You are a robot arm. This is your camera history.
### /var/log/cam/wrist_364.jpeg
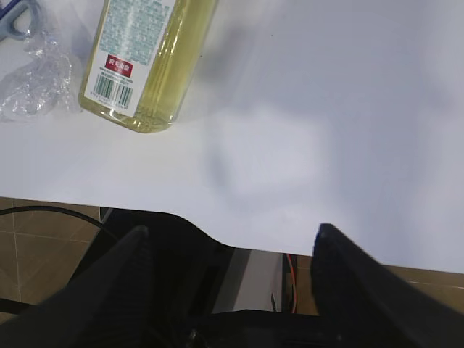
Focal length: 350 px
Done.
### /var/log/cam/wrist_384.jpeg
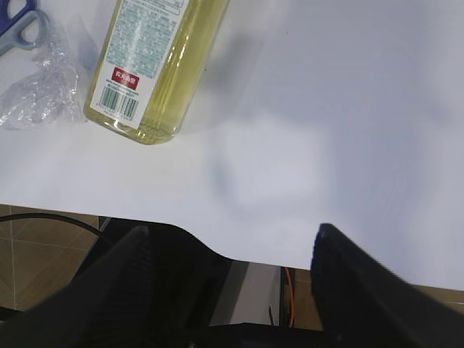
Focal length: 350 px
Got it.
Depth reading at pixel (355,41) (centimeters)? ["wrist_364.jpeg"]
25.9

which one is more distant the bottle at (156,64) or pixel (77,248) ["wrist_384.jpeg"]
pixel (77,248)

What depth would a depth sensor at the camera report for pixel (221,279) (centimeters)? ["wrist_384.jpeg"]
72.6

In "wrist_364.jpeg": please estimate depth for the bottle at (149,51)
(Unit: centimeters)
22.5

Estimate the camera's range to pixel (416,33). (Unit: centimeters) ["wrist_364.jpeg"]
25.1

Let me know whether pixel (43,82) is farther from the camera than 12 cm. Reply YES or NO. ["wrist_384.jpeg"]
YES

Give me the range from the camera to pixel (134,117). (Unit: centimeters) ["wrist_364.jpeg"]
23.6

